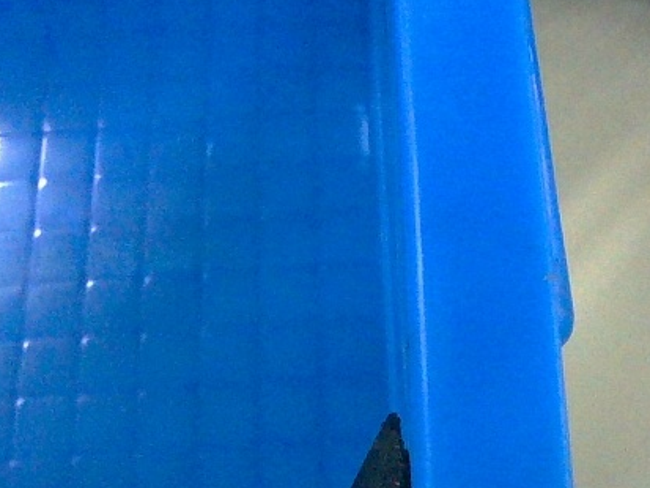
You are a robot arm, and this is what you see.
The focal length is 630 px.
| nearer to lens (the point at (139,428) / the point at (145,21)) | the point at (139,428) |
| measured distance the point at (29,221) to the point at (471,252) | 0.225 m |
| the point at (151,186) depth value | 0.251 m |
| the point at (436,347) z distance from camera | 0.066 m |
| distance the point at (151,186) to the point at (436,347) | 0.203 m |
